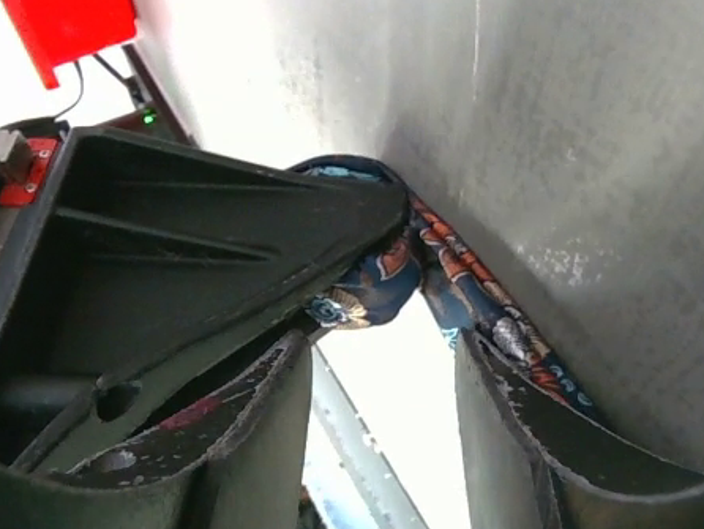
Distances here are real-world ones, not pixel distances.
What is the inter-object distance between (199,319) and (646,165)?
0.091 meters

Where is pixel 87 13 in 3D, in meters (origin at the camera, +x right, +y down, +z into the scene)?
(-0.179, -0.171, 0.429)

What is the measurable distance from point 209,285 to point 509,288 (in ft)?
0.215

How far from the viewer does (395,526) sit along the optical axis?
37.1 cm

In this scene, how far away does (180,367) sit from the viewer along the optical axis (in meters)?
0.131

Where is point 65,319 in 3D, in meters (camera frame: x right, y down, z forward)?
(-0.060, 0.012, 0.135)

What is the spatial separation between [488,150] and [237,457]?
73 mm

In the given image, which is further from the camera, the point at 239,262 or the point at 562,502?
the point at 239,262

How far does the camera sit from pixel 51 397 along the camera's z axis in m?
0.120

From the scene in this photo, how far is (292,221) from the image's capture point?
14.8 centimetres

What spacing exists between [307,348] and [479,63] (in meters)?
0.069

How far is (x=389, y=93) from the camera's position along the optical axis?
146 mm

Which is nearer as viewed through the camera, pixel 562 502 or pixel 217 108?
pixel 562 502

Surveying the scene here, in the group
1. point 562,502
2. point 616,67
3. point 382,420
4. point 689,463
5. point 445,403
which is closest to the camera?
point 562,502

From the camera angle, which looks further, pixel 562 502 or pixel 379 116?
pixel 379 116

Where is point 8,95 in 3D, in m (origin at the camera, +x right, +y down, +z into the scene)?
(-0.402, -0.198, 0.749)

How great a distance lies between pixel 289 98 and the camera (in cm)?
21.7

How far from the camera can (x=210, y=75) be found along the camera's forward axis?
316 mm

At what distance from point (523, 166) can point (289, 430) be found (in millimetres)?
62

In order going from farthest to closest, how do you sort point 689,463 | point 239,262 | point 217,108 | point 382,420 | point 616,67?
point 217,108 > point 382,420 > point 239,262 > point 689,463 > point 616,67

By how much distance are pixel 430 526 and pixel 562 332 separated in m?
0.218

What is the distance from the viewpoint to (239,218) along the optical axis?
149 mm

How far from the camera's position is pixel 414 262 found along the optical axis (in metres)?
0.153
